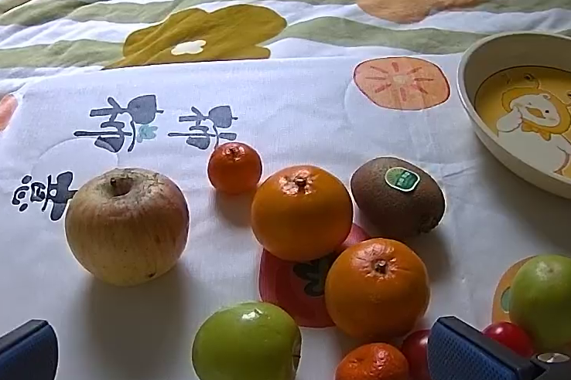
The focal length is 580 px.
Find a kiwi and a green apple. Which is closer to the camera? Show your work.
Kiwi: at (399, 196), depth ≈ 34.4 cm
Green apple: at (244, 353), depth ≈ 27.3 cm
Compare the depths: 27.3 < 34.4
Closer: green apple
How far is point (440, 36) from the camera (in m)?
0.845
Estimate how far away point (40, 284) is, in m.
0.359
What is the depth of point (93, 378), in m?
0.311
